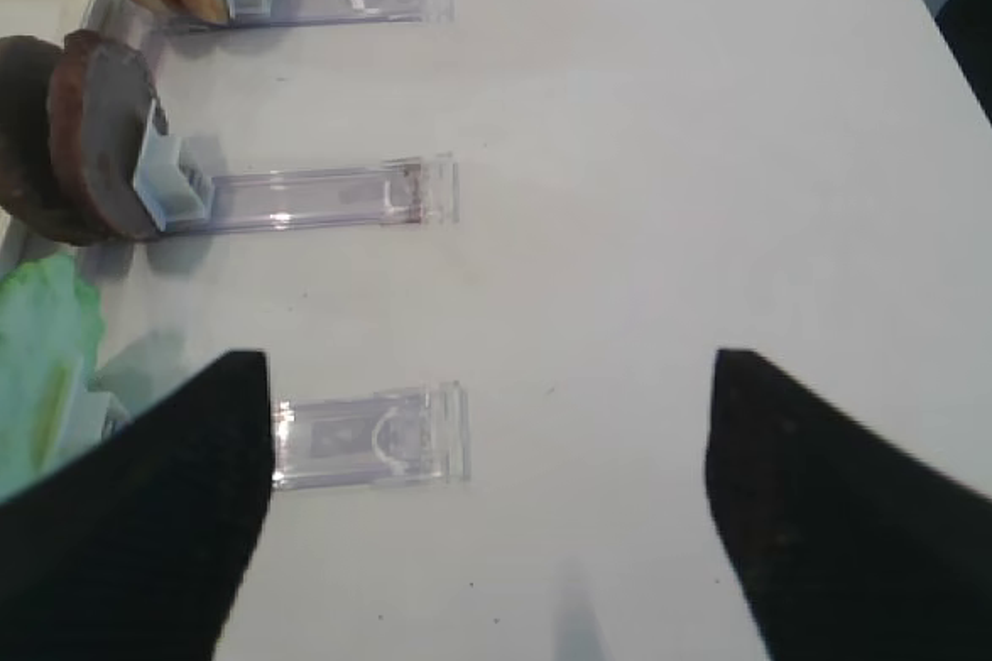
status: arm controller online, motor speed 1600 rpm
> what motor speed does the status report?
1600 rpm
> How far left/right must the TCP travel to sit in line with the lettuce at (24,377)?
My estimate is 0.140 m left.
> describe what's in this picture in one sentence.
two dark gripper fingers reach over a white surface with clear plastic rails on the left, next to brown patty-like discs, a green lettuce-like leaf and part of a tan item at the top.
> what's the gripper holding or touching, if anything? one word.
nothing
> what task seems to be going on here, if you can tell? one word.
unclear
> how far ahead of the gripper tips is the lettuce at (24,377) along its axis
Around 0.114 m to go.
